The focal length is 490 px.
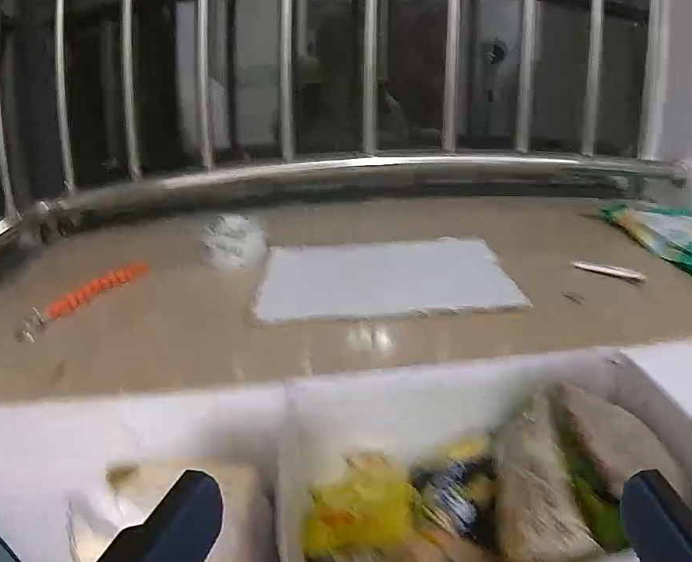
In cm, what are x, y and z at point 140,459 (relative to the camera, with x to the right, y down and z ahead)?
(-18.5, 14.8, 37.9)

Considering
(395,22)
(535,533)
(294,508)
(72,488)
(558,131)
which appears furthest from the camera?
(558,131)

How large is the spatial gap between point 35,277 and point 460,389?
25.31 inches

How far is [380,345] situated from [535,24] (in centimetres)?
59.1

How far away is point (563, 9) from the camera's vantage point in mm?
710

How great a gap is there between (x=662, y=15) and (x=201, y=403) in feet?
3.451

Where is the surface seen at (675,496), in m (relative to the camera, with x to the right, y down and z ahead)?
(0.069, 0.045, 0.078)

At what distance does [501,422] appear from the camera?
15.54 inches

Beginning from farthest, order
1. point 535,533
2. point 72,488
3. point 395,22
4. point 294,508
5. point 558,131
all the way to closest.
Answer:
point 558,131
point 395,22
point 72,488
point 294,508
point 535,533

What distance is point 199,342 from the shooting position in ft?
1.432

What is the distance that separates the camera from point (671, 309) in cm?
44.7

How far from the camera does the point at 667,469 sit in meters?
0.272

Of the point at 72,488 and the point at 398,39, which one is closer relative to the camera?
the point at 72,488

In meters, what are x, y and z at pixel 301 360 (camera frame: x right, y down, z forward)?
(-0.037, 0.065, 0.399)

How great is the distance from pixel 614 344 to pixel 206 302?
0.415 meters

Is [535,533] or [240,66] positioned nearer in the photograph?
[535,533]

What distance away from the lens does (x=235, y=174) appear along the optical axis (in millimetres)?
731

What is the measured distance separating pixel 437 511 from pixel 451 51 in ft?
2.088

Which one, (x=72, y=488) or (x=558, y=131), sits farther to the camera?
(x=558, y=131)

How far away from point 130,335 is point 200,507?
0.405 m

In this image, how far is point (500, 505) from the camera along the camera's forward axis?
0.962ft

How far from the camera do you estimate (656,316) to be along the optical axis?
43.4 centimetres

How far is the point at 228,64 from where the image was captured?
70.8 centimetres
